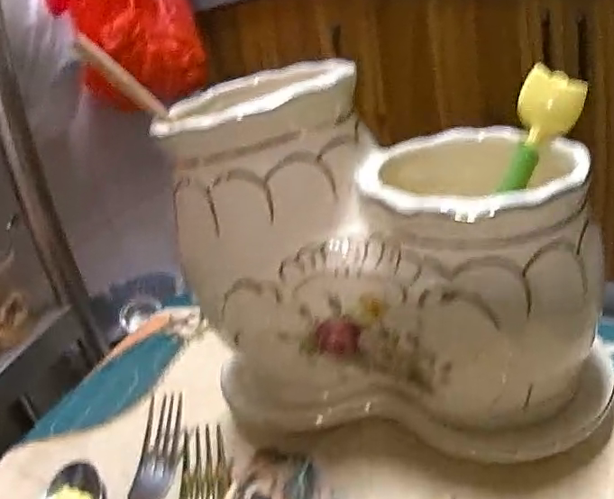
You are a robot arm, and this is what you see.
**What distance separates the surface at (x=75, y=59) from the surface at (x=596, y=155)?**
I get 91.0 cm.

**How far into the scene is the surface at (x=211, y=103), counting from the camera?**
I'd say 24.4 cm.

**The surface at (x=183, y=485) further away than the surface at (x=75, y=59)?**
Nope

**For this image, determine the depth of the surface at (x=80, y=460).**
The camera is 27.2 cm from the surface at (x=80, y=460).

